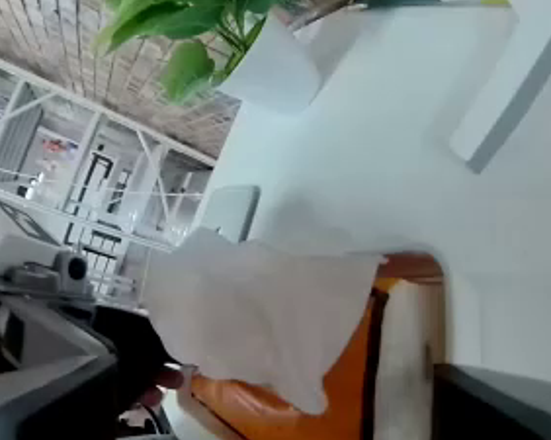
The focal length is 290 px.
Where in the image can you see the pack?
(337, 407)

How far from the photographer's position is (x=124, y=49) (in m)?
0.68

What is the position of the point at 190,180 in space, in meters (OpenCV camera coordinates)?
(-0.669, -0.309, 2.266)

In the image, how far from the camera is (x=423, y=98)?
200 mm

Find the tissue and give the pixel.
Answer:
(256, 298)

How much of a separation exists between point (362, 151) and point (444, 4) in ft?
0.51

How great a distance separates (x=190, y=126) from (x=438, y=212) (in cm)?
121.5

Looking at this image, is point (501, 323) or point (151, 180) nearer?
point (501, 323)

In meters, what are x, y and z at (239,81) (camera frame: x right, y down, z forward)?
(-0.036, -0.138, 0.277)

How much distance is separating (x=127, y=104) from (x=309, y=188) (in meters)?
1.29

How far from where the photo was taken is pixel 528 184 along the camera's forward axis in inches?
5.03

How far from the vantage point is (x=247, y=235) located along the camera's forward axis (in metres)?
0.33

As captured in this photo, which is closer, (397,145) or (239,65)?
(397,145)

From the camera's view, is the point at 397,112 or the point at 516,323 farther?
the point at 397,112

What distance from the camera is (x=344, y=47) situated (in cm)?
30.3

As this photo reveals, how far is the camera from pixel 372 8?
0.29m

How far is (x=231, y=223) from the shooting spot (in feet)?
1.17

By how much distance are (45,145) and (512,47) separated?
75.37 inches

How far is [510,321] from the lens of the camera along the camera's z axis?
117mm
